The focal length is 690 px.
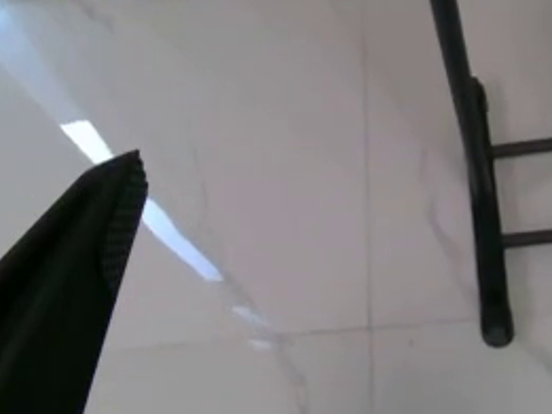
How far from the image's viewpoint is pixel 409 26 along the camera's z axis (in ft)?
3.73

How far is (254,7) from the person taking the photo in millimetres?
1273

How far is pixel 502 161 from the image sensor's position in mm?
955

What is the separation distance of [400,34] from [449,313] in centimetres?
49.8

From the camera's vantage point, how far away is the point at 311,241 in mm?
1001

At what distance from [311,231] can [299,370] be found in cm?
20.5

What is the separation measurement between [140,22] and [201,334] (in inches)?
26.40

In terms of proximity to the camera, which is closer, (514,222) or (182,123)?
(514,222)

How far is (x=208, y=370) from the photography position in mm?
956

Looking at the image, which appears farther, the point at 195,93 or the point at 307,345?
the point at 195,93

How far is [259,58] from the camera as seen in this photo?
3.966ft

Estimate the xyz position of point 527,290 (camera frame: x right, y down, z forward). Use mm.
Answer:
(325, 108, 859)

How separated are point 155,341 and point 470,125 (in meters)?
0.54

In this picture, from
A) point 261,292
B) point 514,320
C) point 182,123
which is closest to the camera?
point 514,320

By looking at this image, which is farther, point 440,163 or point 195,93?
point 195,93

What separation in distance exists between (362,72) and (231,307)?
1.431 feet

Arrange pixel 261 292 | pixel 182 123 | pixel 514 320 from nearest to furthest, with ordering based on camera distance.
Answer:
1. pixel 514 320
2. pixel 261 292
3. pixel 182 123

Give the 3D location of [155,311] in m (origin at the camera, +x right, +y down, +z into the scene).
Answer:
(-0.171, 0.152, 1.028)

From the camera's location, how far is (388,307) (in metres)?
0.91

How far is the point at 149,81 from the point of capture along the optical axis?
1.26 meters

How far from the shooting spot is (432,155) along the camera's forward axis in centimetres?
100.3

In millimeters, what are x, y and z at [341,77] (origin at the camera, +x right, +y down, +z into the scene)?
(111, -215, 1129)

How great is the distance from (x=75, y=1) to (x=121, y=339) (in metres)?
0.77
